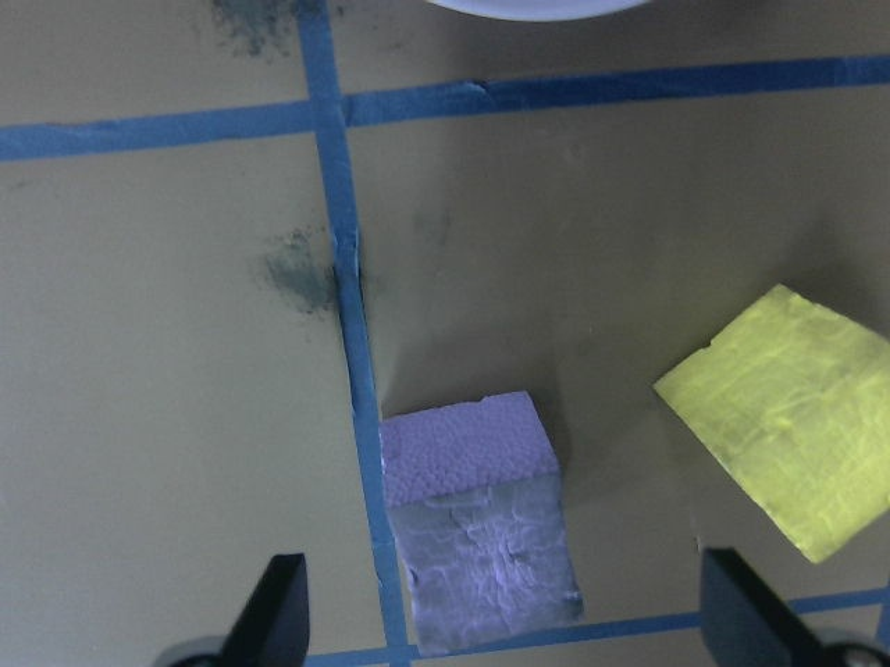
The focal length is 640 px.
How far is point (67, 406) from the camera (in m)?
0.242
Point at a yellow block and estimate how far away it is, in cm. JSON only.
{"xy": [783, 417], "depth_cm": 20.2}
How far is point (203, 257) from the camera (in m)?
0.226
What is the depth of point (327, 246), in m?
0.228
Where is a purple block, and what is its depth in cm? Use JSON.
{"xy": [479, 521], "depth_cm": 20.4}
